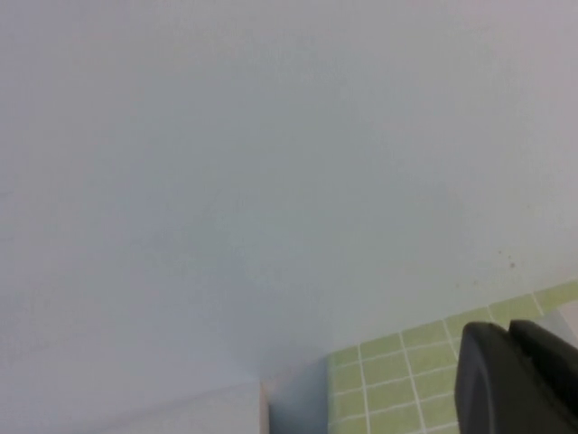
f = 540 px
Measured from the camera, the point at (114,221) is 54.7 cm away.
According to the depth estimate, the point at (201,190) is 53.9 cm from the camera.
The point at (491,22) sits 49.6 cm from the camera.
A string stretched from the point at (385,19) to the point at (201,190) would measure 23.2 cm.
